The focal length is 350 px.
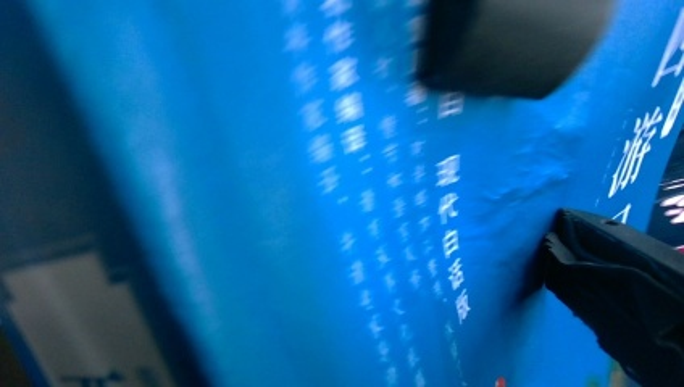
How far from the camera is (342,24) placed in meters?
0.037

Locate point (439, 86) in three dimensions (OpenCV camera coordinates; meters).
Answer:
(0.014, -0.015, 0.049)

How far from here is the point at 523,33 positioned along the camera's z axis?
0.041 metres

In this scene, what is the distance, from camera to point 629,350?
3.13 inches

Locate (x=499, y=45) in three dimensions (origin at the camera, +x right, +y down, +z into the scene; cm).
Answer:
(1.9, -1.8, 4.2)

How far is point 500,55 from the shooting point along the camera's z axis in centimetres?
4.4

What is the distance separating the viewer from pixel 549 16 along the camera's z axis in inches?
1.75

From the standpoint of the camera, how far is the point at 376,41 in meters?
0.040

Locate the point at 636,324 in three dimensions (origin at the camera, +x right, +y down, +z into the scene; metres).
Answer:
(0.065, 0.029, 0.077)

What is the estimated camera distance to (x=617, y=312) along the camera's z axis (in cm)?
8.0

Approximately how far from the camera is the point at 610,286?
0.262 ft

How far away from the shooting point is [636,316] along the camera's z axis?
7.7 cm
